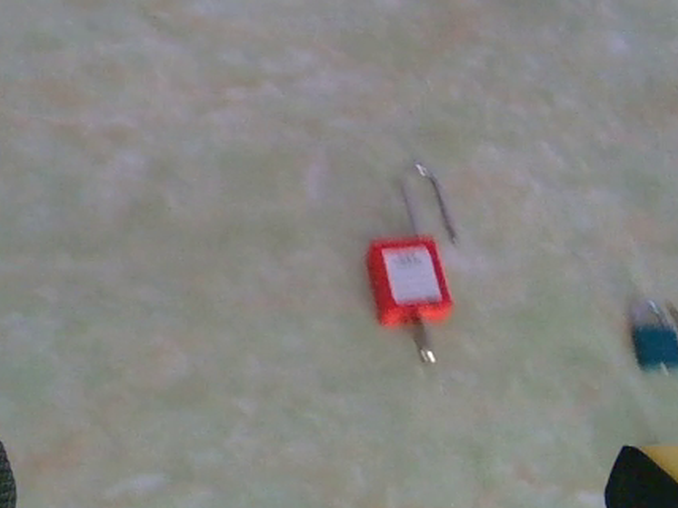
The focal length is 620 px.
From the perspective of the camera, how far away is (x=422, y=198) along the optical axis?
401 millimetres

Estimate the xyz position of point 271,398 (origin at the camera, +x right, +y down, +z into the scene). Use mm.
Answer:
(-36, 76, 330)

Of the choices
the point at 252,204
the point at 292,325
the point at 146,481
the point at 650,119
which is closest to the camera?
the point at 146,481

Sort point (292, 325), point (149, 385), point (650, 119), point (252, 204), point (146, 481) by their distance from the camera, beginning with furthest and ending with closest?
point (650, 119) → point (252, 204) → point (292, 325) → point (149, 385) → point (146, 481)

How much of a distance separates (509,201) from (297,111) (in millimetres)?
152

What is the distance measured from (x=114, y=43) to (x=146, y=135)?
80 mm

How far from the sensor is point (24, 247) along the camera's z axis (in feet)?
1.120

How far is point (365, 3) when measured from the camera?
0.468m

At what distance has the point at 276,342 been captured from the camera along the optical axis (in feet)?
1.126

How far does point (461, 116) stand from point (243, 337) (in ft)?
0.719

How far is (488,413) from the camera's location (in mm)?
347

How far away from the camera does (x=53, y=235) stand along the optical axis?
1.140ft

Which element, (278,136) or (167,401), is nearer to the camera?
(167,401)

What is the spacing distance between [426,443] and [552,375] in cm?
8.7

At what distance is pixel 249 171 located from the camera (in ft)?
1.273

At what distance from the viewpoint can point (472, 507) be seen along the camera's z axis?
32.4 cm

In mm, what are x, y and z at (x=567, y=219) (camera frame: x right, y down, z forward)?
(149, -23, 413)

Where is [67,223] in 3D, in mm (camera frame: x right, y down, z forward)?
(-157, -17, 352)

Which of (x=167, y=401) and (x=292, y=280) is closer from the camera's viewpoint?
(x=167, y=401)

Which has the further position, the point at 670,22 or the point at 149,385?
the point at 670,22

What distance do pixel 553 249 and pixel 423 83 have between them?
147 millimetres

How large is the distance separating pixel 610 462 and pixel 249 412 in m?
0.198

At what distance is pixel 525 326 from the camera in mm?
374
